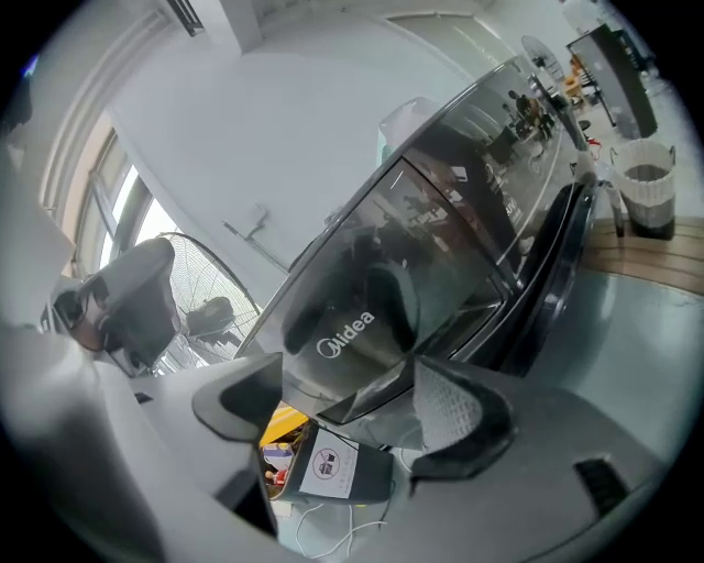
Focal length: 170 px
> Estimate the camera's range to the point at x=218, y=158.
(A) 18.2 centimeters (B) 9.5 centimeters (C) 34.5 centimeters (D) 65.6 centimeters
D
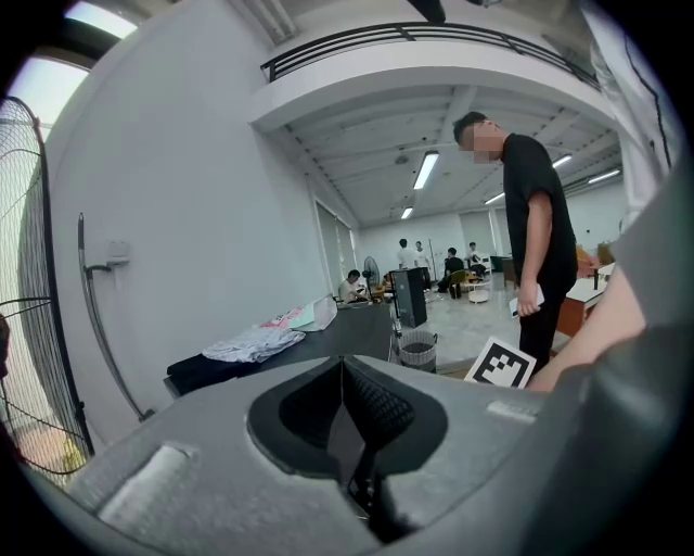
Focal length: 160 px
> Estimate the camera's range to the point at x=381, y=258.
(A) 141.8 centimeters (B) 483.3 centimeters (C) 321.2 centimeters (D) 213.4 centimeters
B
